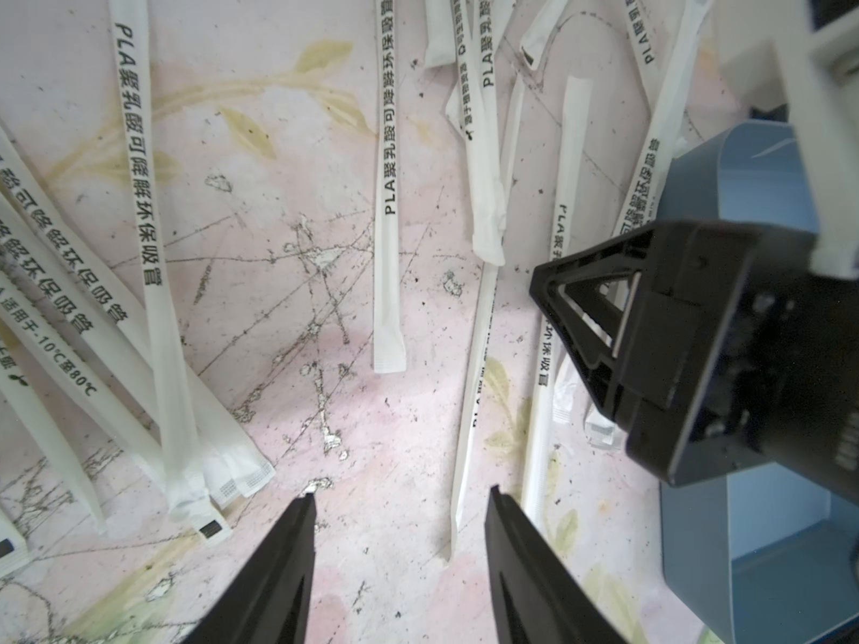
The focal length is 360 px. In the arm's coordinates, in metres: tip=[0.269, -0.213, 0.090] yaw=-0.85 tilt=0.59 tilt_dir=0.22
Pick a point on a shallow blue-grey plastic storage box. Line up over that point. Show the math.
Shallow blue-grey plastic storage box: at (758, 531)
Going straight down, the gripper lands at: (354, 438)
Offset right in the picture ≈ 0.282 m
Offset up in the picture ≈ -0.085 m
Picture right, in the arm's axes = (cos(yaw), sin(yaw)) = (cos(-0.85), sin(-0.85)) = (0.660, -0.751)
Picture up, in the arm's axes = (-sin(yaw), cos(yaw)) = (0.751, 0.660)
Move = offset right × picture right + offset up × picture up = 0.282 × (0.660, -0.751) + (-0.085) × (0.751, 0.660) = (0.122, -0.268) m
Target = tip + move = (0.269, -0.213) + (0.122, -0.268) = (0.391, -0.481) m
Length of the move = √(0.122² + (-0.268)²) = 0.294 m
Lined up before moving (within 0.02 m)? 0.294 ≥ 0.02, so no
